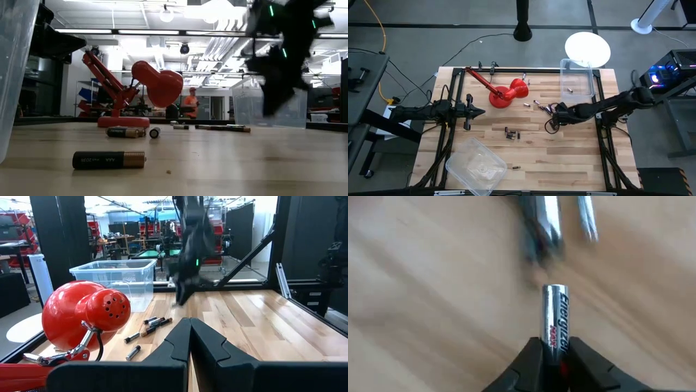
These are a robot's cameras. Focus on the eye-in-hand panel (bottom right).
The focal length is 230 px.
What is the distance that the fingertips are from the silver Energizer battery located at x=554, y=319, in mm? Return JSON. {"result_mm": 19}
